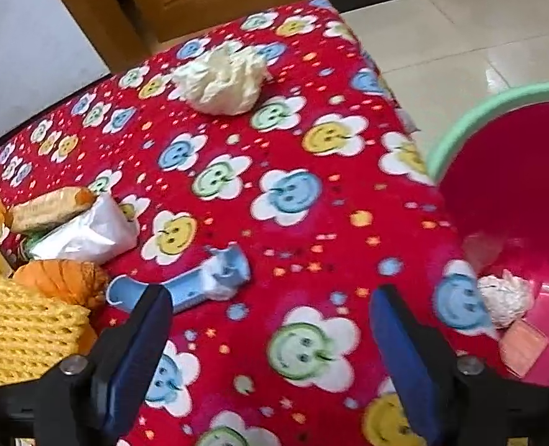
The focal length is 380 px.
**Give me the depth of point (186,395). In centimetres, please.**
16 cm.

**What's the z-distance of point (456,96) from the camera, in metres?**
0.93 m.

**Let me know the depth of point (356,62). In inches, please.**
10 in.

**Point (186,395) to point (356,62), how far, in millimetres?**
242 mm.

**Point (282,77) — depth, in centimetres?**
28 cm.

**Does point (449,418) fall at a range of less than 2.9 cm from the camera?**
No.

